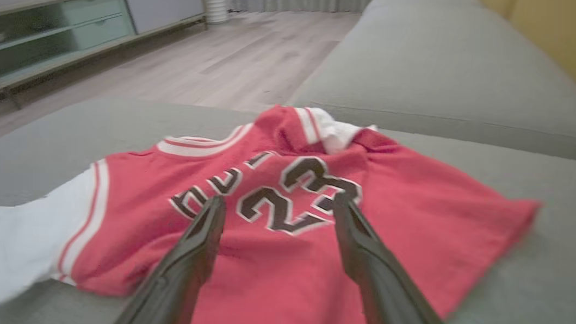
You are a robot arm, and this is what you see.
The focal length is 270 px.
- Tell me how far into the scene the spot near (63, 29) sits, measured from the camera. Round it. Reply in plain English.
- About 1.64 meters.
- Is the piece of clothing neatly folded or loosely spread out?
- It is loosely spread out and rumpled.
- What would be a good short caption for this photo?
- A robot gripper reaches toward a red and white jersey lying on a grey sofa.
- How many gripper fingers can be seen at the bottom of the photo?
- Two
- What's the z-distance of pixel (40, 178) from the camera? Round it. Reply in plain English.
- 0.29 meters from the camera.
